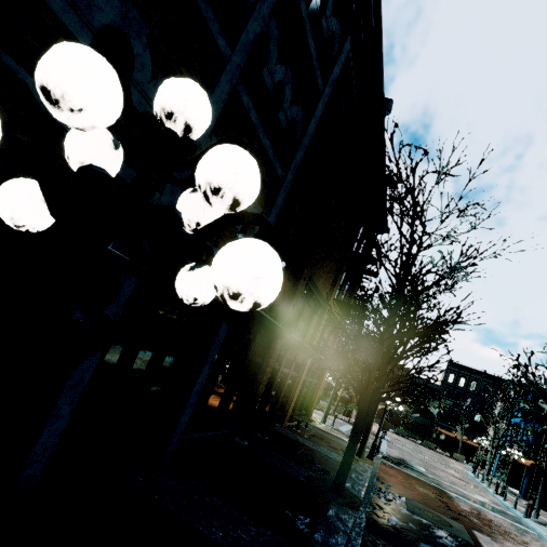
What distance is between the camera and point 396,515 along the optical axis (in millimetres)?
9874

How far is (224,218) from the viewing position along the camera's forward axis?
4.21 ft

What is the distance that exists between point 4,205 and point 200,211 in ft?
2.81

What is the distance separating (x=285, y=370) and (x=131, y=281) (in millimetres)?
10964

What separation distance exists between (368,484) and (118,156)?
1326cm

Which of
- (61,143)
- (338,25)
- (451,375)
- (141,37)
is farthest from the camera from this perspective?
(451,375)

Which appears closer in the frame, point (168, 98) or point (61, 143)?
point (168, 98)

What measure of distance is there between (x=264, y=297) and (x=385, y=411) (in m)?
18.6

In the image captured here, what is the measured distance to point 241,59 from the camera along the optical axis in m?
5.78

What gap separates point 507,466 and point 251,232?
43060 millimetres

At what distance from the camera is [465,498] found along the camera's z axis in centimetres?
1734

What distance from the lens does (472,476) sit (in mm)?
29438

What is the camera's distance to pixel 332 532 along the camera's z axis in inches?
260

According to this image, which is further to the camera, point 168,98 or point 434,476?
point 434,476

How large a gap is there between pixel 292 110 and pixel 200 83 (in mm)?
3126

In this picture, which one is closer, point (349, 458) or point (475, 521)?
point (349, 458)

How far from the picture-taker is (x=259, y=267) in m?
1.09

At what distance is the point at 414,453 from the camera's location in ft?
98.6

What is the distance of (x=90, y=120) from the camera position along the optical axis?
1.16 metres

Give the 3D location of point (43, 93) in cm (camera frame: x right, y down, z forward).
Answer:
(-70, -54, 111)

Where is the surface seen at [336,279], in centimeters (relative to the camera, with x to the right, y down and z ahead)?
(328, 39, 1784)

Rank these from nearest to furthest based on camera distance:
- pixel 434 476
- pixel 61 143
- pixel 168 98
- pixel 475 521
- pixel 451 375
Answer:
pixel 168 98 → pixel 61 143 → pixel 475 521 → pixel 434 476 → pixel 451 375

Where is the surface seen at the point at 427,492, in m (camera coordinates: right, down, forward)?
(7.11, 10.12, 15.05)
